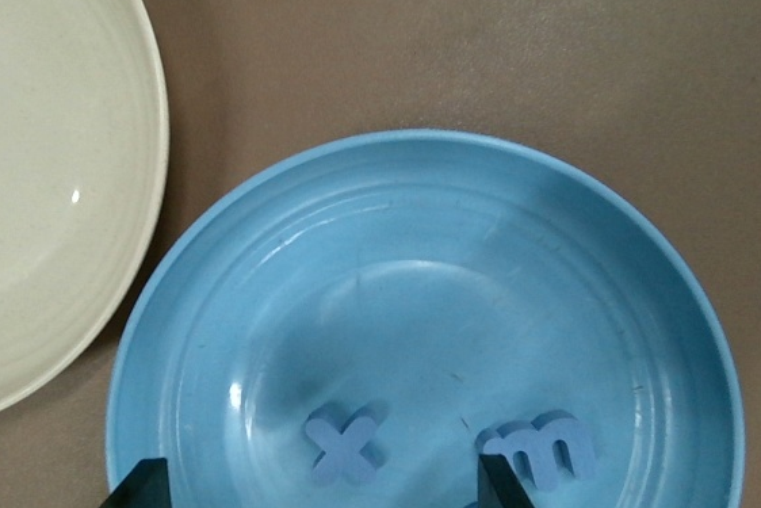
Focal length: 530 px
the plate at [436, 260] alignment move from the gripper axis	1.5 inches to the right; 2.4 inches up
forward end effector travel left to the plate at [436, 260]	0.9 inches
